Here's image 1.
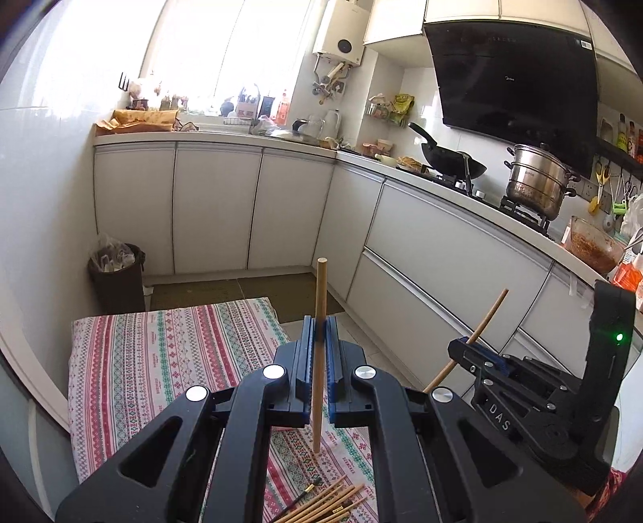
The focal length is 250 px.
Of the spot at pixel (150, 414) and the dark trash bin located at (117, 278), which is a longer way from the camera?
The dark trash bin located at (117, 278).
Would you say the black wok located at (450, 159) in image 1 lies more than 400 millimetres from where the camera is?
Yes.
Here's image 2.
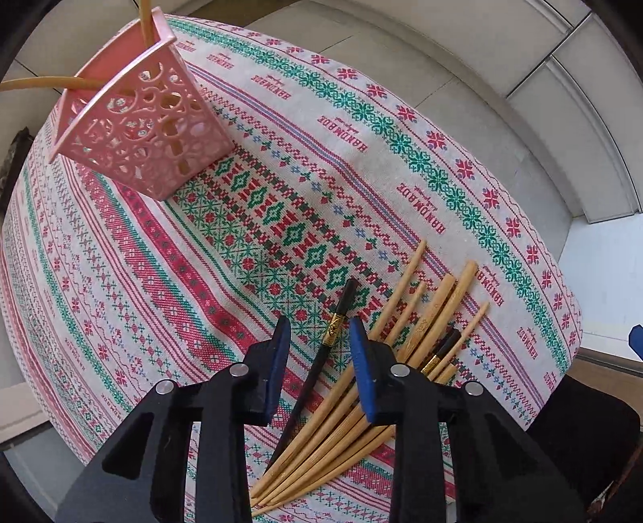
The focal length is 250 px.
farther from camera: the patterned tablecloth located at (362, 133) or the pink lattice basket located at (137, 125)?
The patterned tablecloth.
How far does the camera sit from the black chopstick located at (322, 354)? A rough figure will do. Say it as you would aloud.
One hundred twenty-seven millimetres.
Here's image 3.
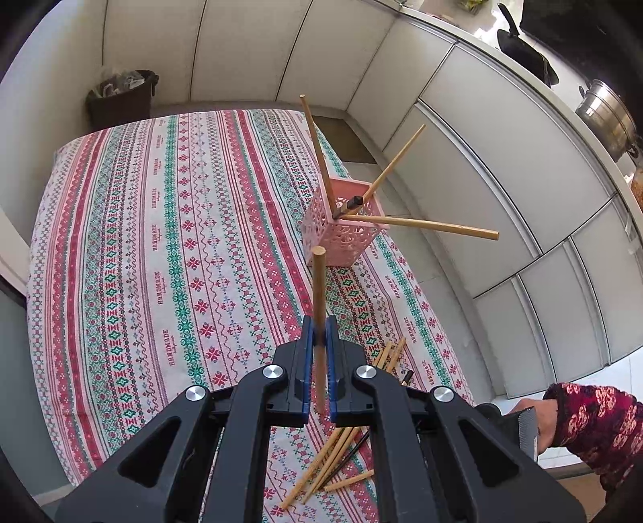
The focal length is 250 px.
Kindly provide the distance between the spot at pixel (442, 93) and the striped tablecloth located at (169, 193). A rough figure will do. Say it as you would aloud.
Nine hundred fourteen millimetres.
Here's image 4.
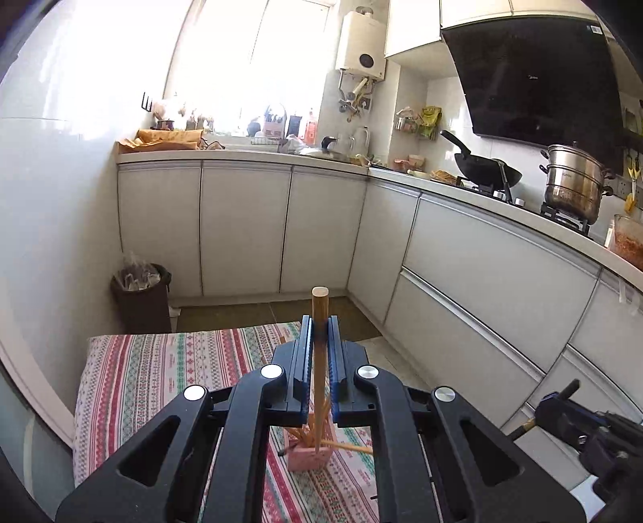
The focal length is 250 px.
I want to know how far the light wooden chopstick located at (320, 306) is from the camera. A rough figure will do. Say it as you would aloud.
One hundred sixteen millimetres.
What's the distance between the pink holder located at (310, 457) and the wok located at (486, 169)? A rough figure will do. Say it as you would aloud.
One thousand thirty-three millimetres.
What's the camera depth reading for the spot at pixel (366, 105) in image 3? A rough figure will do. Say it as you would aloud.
One thousand twenty-three millimetres.
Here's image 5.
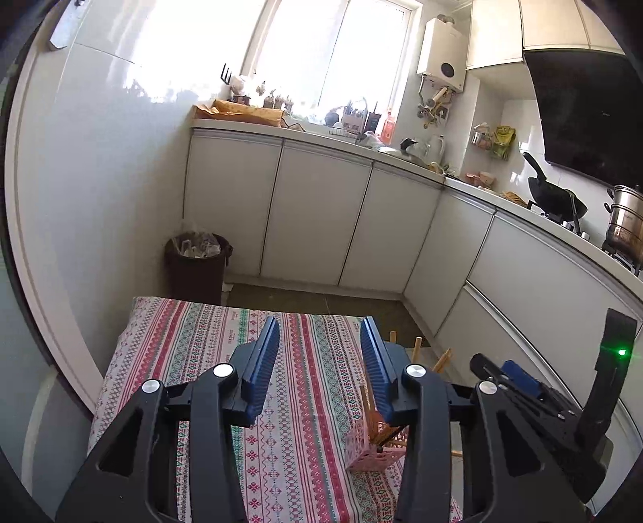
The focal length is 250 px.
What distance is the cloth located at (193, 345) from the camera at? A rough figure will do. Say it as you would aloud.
Four hundred forty-one millimetres.
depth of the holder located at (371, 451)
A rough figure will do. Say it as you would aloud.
Two hundred fifty-six millimetres.
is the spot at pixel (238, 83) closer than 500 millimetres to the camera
No.
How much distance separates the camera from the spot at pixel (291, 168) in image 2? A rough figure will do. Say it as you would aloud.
One hundred thirty-three millimetres.
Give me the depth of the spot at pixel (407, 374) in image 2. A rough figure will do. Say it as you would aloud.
Seventy millimetres.
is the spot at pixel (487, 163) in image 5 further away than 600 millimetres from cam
Yes.
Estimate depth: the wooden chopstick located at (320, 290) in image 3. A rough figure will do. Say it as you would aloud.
One hundred thirteen millimetres.
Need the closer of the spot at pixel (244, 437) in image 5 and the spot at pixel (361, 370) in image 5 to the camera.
The spot at pixel (244, 437) in image 5.
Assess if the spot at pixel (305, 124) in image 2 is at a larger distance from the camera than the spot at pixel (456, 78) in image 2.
No.
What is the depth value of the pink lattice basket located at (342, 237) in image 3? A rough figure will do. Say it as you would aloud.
Two hundred eighty-six millimetres.
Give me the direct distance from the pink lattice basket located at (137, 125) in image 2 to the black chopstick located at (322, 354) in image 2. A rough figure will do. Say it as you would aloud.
One hundred fifty-seven millimetres.
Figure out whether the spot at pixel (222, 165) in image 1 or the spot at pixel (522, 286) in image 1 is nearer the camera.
The spot at pixel (522, 286) in image 1.
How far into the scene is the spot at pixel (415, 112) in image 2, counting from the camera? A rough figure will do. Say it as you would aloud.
One hundred thirty-five millimetres.
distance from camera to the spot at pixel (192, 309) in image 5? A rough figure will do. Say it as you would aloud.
Five hundred twenty-nine millimetres.
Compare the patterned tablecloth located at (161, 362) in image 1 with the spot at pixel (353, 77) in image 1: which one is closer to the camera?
The patterned tablecloth located at (161, 362) in image 1.
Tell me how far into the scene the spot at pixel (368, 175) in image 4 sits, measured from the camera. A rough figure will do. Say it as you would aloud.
One thousand one hundred eighty-four millimetres.
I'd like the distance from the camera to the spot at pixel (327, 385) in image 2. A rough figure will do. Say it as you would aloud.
One hundred thirty millimetres.
